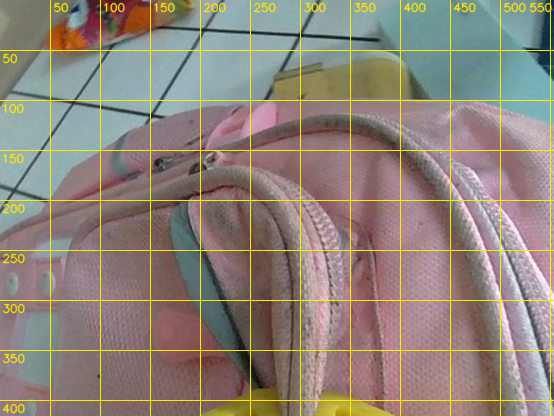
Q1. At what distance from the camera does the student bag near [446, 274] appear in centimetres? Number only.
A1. 10.5

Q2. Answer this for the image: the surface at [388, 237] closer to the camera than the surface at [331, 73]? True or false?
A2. True.

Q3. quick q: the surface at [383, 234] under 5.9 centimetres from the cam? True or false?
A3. False.

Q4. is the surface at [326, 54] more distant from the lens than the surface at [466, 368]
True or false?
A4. True.

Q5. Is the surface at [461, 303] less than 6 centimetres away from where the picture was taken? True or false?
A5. False.

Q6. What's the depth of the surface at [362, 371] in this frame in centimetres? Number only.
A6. 10.1

